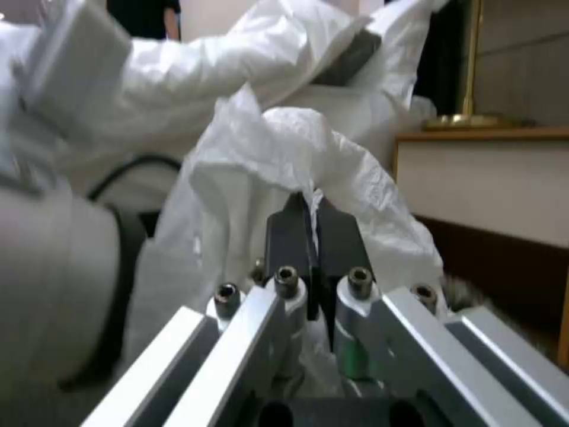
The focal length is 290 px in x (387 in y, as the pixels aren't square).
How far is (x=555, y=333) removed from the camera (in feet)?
2.168

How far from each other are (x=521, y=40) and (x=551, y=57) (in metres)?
0.080

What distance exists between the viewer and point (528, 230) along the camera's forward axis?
1.801ft

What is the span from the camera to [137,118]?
0.463 metres

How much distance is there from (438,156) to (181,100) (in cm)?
57.7

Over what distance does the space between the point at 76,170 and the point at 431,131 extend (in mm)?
775

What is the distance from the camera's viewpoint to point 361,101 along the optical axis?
0.770 m

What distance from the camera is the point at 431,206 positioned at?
2.339ft

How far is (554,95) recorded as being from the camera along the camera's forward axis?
736 millimetres

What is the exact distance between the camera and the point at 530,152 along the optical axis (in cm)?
53.6

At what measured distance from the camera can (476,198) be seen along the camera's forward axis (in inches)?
24.50

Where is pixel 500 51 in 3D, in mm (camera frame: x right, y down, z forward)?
(619, -349, 823)

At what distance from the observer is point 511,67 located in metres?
0.804

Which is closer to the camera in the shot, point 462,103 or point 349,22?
point 349,22

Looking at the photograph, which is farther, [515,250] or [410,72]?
[410,72]

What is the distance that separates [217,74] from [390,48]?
607 mm

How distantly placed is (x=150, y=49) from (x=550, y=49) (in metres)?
0.942

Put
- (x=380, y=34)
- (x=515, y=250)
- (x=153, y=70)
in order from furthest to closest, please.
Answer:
(x=380, y=34) > (x=515, y=250) > (x=153, y=70)

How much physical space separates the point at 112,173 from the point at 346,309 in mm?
500

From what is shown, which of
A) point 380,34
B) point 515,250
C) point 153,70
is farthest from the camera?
point 380,34

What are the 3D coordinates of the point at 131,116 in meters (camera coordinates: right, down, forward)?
(-0.244, -0.115, 0.457)

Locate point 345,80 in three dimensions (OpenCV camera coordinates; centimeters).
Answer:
(18.6, -30.6, 88.6)
